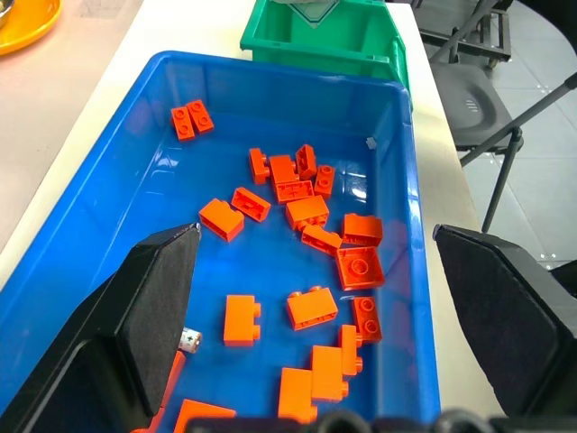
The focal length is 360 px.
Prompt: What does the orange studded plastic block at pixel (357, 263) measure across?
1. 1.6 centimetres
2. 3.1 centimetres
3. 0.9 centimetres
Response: 2

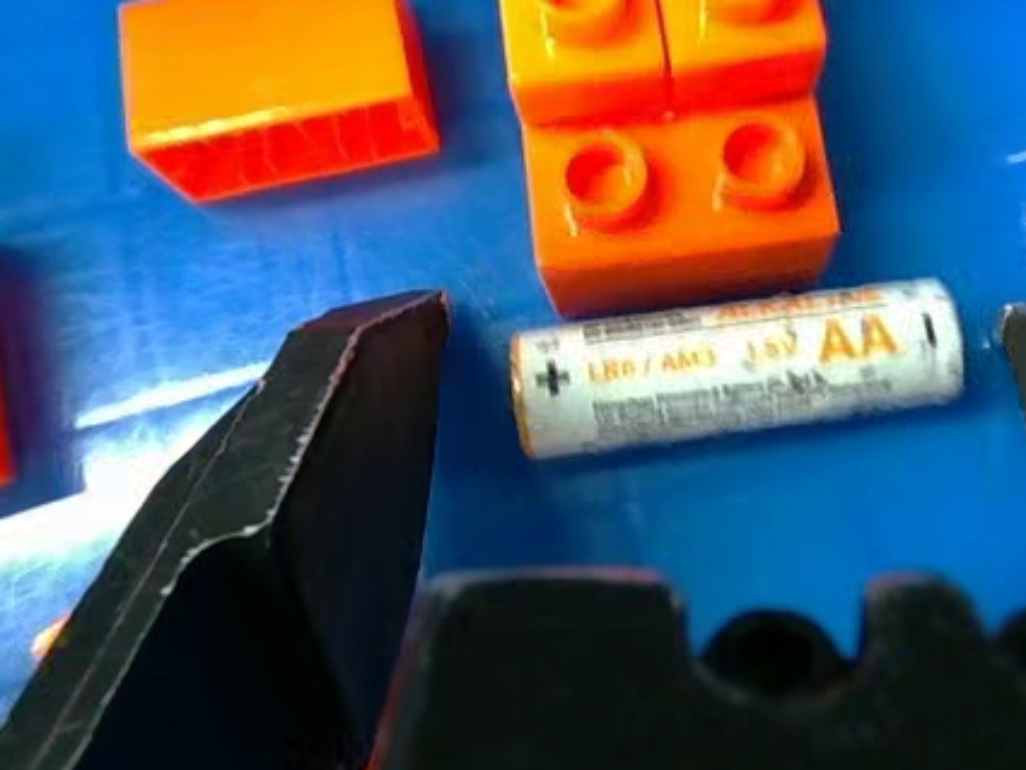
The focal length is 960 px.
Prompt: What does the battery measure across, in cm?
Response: 1.3 centimetres.

